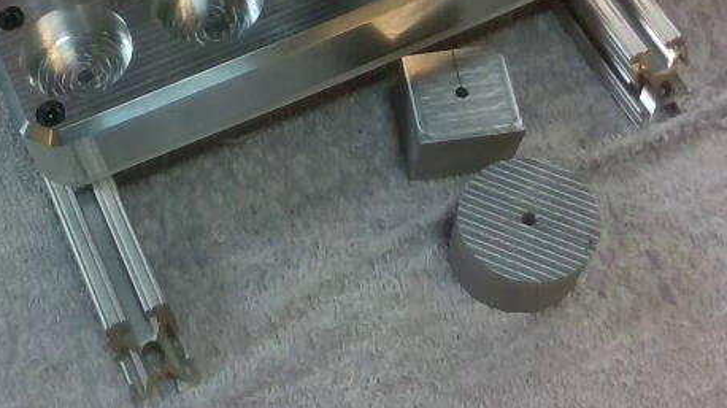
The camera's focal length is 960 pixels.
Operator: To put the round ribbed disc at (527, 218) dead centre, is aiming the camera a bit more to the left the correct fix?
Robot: no
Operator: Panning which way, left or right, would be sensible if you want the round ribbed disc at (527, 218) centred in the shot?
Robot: right
